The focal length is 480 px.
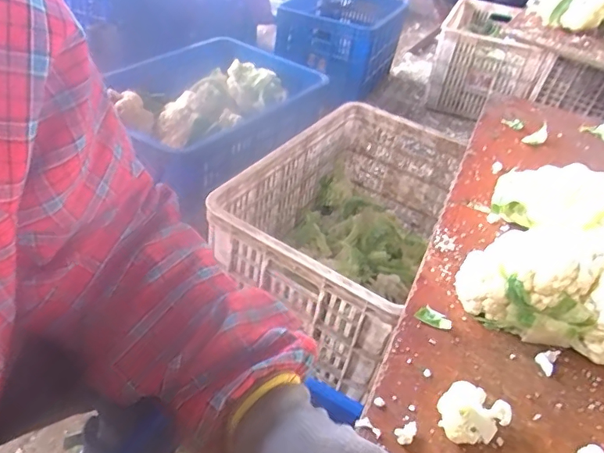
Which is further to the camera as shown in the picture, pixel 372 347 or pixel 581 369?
pixel 372 347

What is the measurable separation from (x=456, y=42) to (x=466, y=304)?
130.9 cm

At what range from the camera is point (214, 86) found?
1149 millimetres

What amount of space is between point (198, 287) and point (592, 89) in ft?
5.142

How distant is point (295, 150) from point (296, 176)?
7.2 cm

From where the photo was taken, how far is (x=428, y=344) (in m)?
0.488

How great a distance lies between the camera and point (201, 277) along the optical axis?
0.315m

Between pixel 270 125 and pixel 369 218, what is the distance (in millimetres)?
311

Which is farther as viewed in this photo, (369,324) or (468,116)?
(468,116)

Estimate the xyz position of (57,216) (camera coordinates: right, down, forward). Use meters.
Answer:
(-0.130, -0.005, 0.246)

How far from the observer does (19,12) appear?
186mm

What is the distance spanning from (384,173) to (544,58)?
831mm

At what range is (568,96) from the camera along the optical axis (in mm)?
1568

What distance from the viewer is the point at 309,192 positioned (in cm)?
104.2

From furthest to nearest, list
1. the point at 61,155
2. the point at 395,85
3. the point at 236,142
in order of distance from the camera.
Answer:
the point at 395,85
the point at 236,142
the point at 61,155

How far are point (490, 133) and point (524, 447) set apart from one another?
61.1 cm

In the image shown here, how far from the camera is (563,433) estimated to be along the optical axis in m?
0.429

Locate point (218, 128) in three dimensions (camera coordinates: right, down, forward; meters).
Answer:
(-0.182, -0.213, 1.019)

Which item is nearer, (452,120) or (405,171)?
(405,171)

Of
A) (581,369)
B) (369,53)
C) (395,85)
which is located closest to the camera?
(581,369)

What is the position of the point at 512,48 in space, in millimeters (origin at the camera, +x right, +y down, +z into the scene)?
(687, -582, 1580)

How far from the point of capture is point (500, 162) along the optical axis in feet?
2.558

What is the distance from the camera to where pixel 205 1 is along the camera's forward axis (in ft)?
6.109
